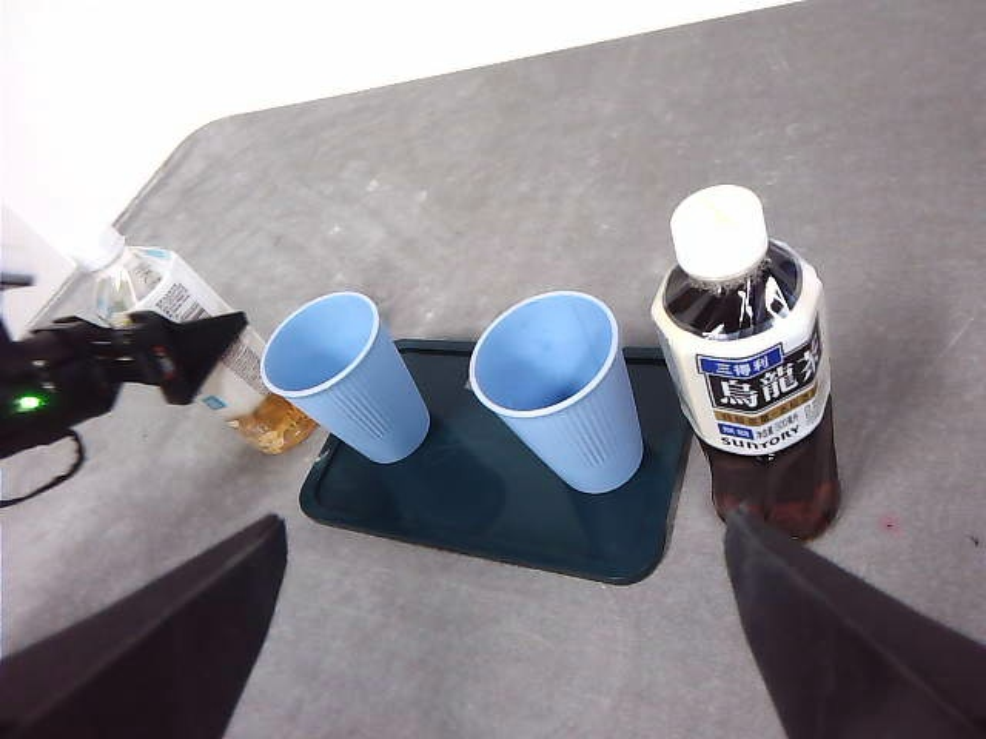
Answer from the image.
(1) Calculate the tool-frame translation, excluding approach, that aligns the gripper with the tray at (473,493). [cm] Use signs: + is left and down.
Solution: [2.1, 16.8]
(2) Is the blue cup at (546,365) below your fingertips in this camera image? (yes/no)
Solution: no
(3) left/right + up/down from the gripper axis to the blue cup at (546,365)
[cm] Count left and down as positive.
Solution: [-2.4, 7.8]
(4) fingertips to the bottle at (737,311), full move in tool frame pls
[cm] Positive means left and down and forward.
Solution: [-8.1, -0.2, 13.1]
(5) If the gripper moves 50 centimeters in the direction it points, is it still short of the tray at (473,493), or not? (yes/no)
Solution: no
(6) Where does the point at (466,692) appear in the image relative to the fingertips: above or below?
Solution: below
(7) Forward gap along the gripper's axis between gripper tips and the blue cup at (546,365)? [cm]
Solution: 28.5
